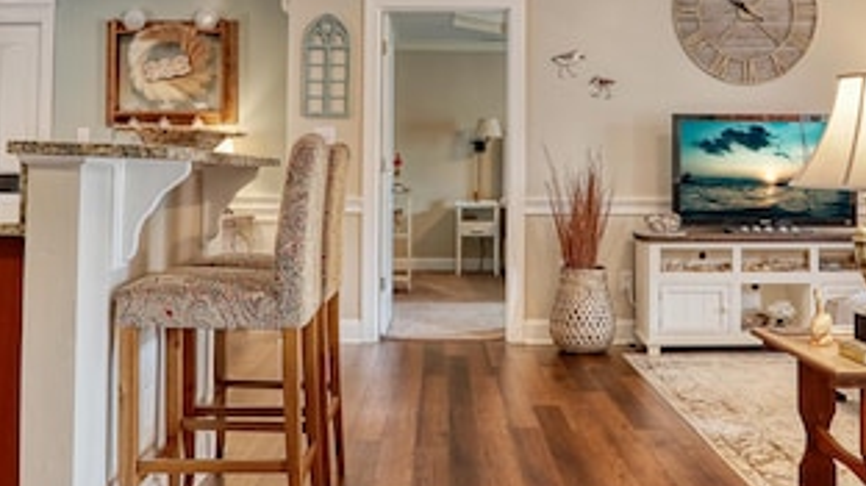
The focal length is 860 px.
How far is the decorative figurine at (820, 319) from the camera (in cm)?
235.8
